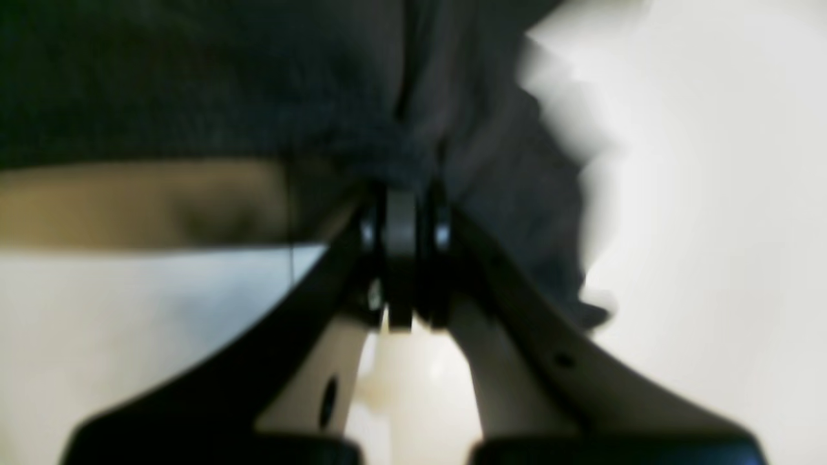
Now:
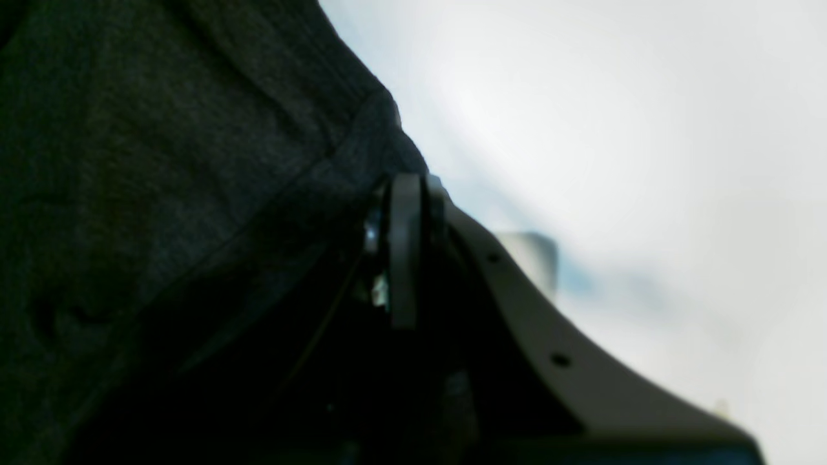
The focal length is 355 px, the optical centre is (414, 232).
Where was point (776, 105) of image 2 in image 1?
[668, 266]
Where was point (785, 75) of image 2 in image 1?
[672, 254]
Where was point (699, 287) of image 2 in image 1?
[632, 348]
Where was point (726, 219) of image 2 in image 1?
[645, 316]
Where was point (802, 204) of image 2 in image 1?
[680, 313]
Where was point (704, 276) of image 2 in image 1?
[634, 342]
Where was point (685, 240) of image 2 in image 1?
[626, 323]
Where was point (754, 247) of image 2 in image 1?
[658, 331]
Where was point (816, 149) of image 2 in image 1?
[686, 288]
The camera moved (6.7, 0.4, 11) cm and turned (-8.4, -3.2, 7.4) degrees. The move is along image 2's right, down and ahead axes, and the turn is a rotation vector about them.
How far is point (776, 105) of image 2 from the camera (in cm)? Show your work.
Same point in image 1: (668, 266)
Lens distortion: small
Corrected for the turn = (668, 266) rotated by (8.4, 3.2, -7.4) degrees = (699, 178)
Disparity in x = 699 − 776 = -77 px
Pixels from centre = 699 − 414 = 285 px
Depth = (focal length × move right − pixels from centre × move ahead) ÷ disparity = (355 × 6.7 − 285 × 11) ÷ (-77) = (2378.5 − 3135) ÷ (-77) = -756.5 ÷ (-77) = 9.8 cm
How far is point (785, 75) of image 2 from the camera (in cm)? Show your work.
Same point in image 1: (672, 254)
Lens distortion: too large to triangulate
Estimated depth ≈ 9.6 cm
